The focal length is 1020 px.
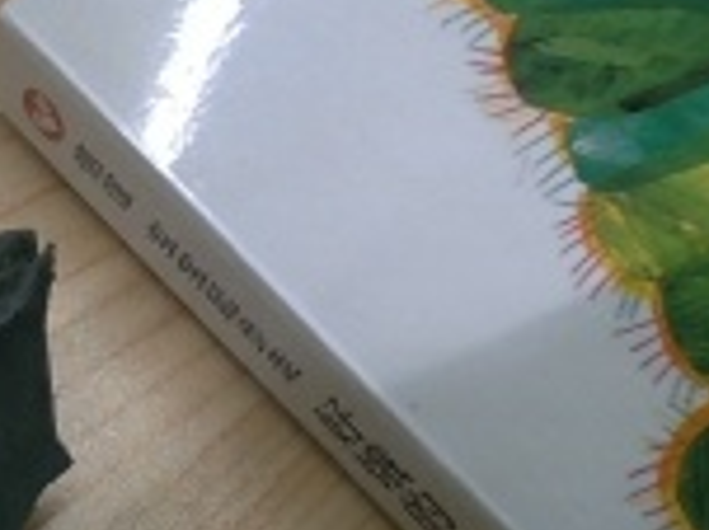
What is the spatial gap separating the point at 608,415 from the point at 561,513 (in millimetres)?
12

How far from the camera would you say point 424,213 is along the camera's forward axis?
0.383ft

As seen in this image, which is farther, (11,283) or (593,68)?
(593,68)

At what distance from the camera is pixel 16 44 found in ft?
0.353

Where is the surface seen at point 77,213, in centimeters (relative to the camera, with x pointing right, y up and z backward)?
(-3.4, 0.6, -12.4)

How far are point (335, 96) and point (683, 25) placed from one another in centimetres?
4.5

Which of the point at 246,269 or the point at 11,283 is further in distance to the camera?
the point at 246,269

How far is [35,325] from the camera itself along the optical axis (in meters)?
0.087

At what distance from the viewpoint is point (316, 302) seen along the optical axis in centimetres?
11.2

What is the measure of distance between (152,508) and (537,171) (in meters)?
0.058

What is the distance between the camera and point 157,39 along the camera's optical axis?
10.3 centimetres

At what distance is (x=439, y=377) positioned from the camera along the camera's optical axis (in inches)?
4.44

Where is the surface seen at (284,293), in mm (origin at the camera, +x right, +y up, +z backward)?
(-8, -3, -111)

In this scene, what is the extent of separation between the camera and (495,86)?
122 mm

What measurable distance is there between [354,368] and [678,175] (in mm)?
46

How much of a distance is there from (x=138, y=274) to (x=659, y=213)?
6.3 cm

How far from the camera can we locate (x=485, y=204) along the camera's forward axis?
0.118 metres

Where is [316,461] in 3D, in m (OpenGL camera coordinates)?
(-0.004, -0.023, -0.122)

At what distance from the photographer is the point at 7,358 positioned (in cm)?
8.2
